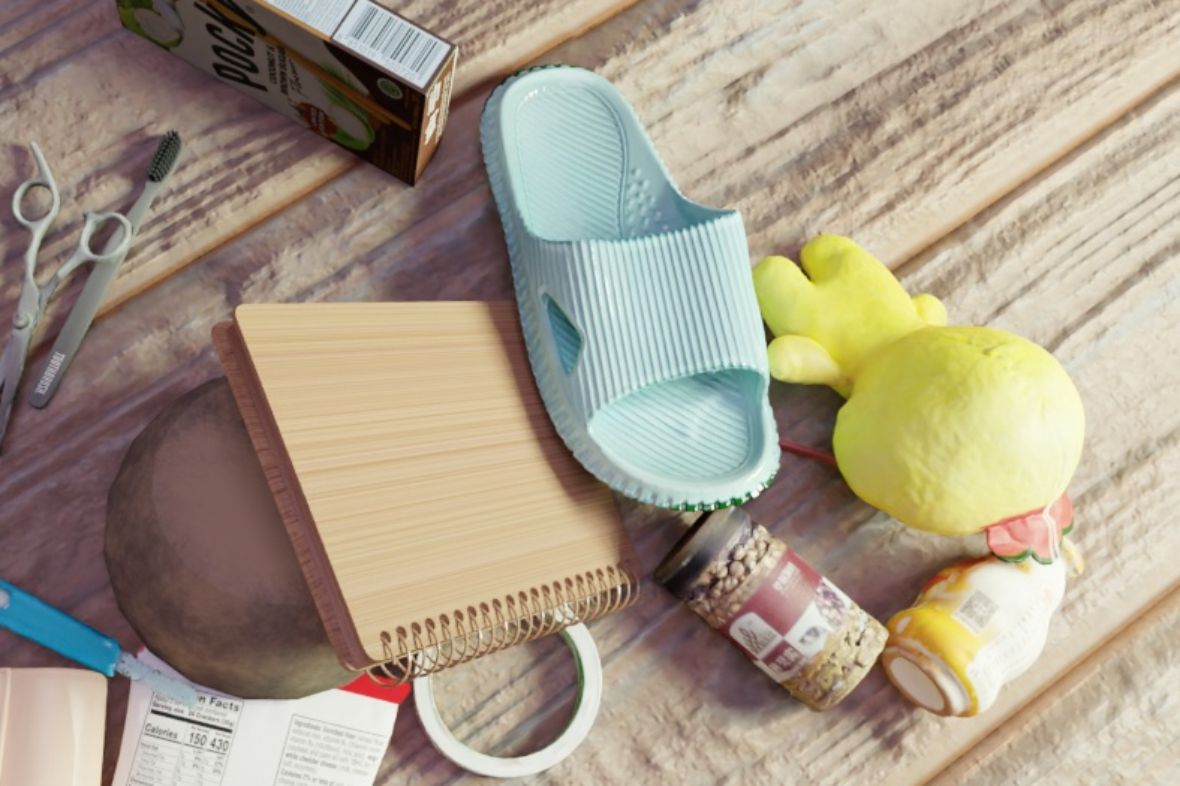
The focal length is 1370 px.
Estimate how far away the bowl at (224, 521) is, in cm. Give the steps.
Opposite edges: (177, 398), (316, 694)
Real size ≈ 15.5 cm
Apparent size = √((316 - 177)² + (694 - 398)²) = 327 px
Distance from the camera = focal length × real size / apparent size = 1370 × 15.5 / 327 = 64.9 cm
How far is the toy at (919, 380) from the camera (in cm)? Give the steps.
Opposite edges: (754, 287), (1077, 470)
Real size ≈ 18.9 cm
Apparent size = √((1077 - 754)² + (470 - 287)²) = 371 px
Distance from the camera = focal length × real size / apparent size = 1370 × 18.9 / 371 = 69.8 cm
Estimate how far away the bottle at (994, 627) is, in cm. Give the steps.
Opposite edges: (907, 699), (1067, 539)
Real size ≈ 11.4 cm
Apparent size = √((1067 - 907)² + (699 - 539)²) = 226 px
Distance from the camera = focal length × real size / apparent size = 1370 × 11.4 / 226 = 69.1 cm
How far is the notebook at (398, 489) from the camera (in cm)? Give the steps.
Opposite edges: (343, 303), (483, 656)
Real size ≈ 17.6 cm
Apparent size = √((483 - 343)² + (656 - 303)²) = 380 px
Distance from the camera = focal length × real size / apparent size = 1370 × 17.6 / 380 = 63.5 cm
